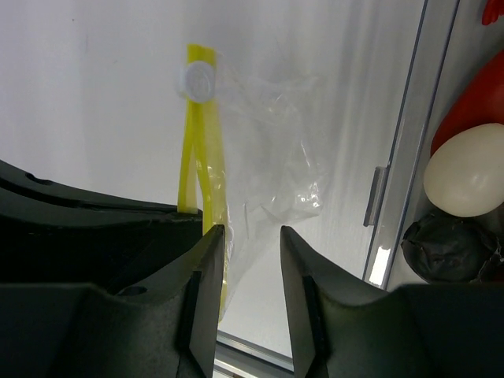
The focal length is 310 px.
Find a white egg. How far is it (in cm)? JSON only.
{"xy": [465, 172], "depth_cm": 18.2}
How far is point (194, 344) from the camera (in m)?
0.074
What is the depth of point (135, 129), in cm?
34.5
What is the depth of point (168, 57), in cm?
30.7
